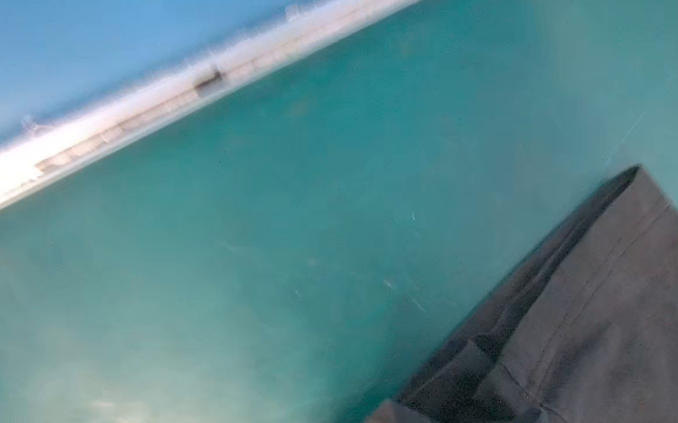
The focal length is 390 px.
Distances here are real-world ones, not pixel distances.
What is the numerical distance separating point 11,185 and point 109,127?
0.044 meters

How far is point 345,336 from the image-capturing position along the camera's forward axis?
174mm

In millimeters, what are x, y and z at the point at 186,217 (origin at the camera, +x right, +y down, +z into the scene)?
(-66, 4, 183)

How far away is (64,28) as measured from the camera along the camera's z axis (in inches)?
7.33

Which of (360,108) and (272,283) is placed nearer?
(272,283)

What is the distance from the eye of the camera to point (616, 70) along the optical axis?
0.696 ft

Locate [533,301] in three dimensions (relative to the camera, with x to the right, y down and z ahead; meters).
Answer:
(0.095, 0.041, 0.177)

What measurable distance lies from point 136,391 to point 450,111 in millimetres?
187

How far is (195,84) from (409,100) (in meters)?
0.100

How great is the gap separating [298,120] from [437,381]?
0.431 ft

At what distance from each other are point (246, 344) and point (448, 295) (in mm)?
95

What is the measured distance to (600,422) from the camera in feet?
0.535

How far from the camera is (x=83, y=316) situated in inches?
6.77

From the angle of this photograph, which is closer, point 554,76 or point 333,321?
point 333,321

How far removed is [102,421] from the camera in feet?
0.535

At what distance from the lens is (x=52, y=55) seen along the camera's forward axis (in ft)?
0.611

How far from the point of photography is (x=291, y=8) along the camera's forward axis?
0.693 ft

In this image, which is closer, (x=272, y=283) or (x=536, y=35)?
(x=272, y=283)

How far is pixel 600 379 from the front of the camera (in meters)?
0.168

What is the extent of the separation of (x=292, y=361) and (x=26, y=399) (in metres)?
0.107

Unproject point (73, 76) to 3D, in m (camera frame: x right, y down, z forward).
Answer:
(-0.111, -0.052, 0.190)
